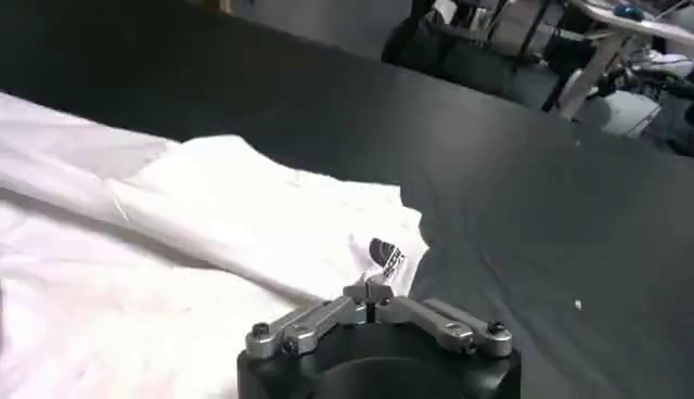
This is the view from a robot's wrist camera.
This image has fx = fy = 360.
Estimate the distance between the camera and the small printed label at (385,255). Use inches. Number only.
8.9

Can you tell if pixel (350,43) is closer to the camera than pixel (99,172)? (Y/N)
N

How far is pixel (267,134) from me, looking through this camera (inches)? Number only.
13.9

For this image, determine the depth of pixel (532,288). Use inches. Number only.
10.6

